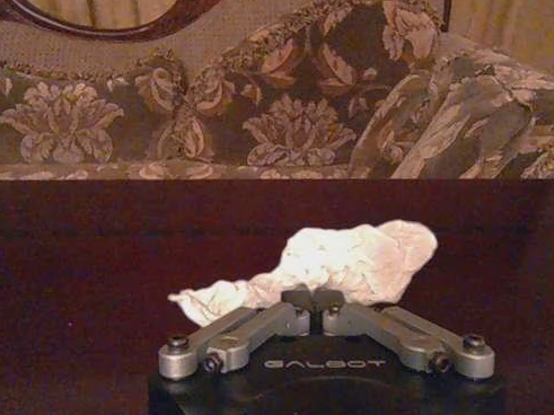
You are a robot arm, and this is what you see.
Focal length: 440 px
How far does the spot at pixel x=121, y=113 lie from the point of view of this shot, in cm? 123.4 cm.
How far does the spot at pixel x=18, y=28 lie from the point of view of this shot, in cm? 134.4 cm.
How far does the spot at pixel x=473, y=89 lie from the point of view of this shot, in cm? 84.9 cm.
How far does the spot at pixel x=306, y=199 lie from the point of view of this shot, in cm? 34.1 cm.
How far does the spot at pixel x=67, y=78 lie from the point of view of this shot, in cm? 124.8 cm.
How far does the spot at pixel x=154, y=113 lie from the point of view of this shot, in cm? 125.7 cm.
